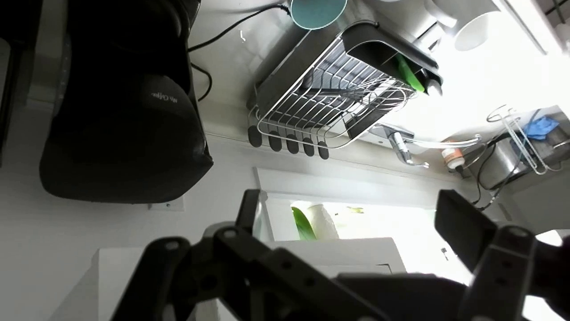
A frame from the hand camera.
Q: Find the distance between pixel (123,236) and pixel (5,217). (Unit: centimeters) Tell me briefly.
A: Around 16.1 cm.
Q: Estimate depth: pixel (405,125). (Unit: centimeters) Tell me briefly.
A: 113.7 cm, roughly.
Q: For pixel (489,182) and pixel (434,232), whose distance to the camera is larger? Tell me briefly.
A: It's pixel (489,182).
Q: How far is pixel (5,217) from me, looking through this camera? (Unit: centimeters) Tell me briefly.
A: That's 46.7 cm.
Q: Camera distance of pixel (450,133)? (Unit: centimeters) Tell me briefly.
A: It's about 129.8 cm away.
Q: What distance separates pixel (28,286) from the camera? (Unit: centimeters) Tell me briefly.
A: Maybe 45.6 cm.
